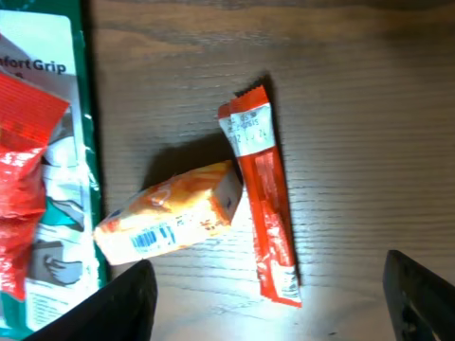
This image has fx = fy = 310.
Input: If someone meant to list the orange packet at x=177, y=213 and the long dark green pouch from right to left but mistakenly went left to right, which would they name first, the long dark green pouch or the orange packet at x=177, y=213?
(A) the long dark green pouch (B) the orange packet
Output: (A)
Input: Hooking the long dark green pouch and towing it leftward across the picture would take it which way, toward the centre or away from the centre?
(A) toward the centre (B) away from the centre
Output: (B)
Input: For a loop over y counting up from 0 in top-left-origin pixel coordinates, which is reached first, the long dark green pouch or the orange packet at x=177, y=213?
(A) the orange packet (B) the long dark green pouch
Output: (B)
